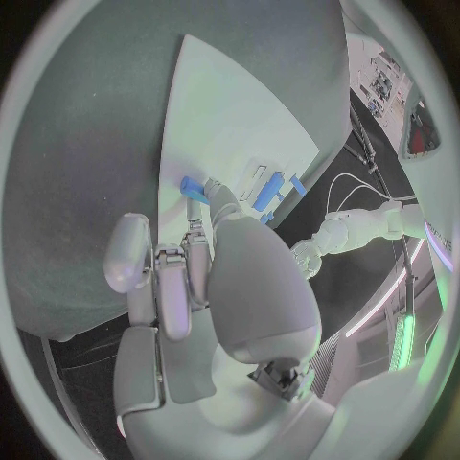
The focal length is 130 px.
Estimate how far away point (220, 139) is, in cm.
10.7
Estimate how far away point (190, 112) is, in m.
0.074
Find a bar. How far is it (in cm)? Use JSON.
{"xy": [268, 190], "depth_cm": 19.1}
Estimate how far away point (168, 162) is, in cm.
9.2
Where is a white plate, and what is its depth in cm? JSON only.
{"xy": [230, 106], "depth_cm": 8.7}
